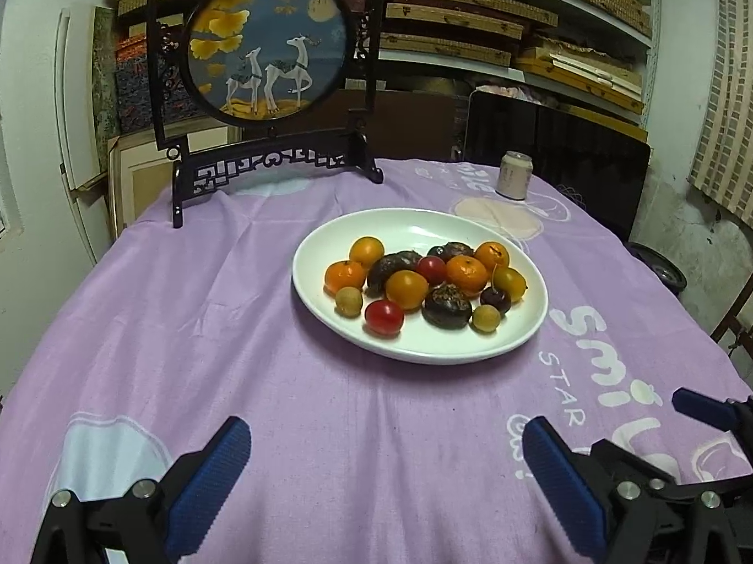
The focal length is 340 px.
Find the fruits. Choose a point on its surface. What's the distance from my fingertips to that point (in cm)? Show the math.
Where the fingertips would meet: pixel (384, 411), depth: about 13.1 cm
Fruits: pixel (424, 287), depth: about 30.3 cm
Forward = object depth - fingertip depth = 30.3 - 13.1 = 17.2 cm
Right of the fingertips: about 3.5 cm
Down from the fingertips: about -6.7 cm
Distance = sqrt(forward^2 + right^2 + down^2) = sqrt(17.2^2 + 3.5^2 + (-6.7)^2) = 18.8 cm
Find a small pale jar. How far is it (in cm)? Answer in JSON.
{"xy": [516, 174], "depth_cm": 57.2}
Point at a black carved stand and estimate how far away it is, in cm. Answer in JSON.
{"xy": [270, 45], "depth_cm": 38.6}
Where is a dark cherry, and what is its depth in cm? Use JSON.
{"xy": [496, 299], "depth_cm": 30.7}
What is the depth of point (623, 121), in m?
1.135
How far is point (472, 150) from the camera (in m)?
1.145
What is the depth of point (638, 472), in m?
0.110
